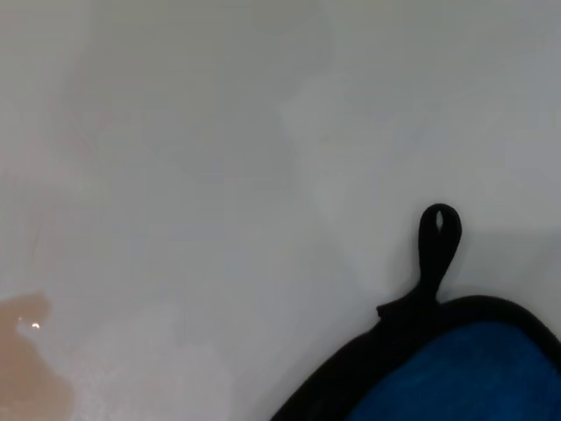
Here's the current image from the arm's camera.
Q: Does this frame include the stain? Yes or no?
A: yes
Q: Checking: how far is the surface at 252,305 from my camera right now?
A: 194 mm
